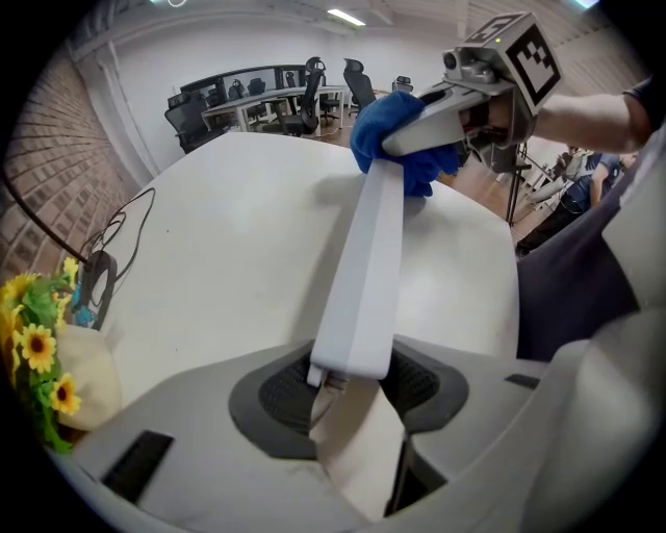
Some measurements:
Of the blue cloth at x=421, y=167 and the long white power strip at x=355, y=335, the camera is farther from the blue cloth.
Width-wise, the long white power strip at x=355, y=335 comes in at 0.04 metres.
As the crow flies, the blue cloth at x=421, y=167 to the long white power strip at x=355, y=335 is 0.17 metres.
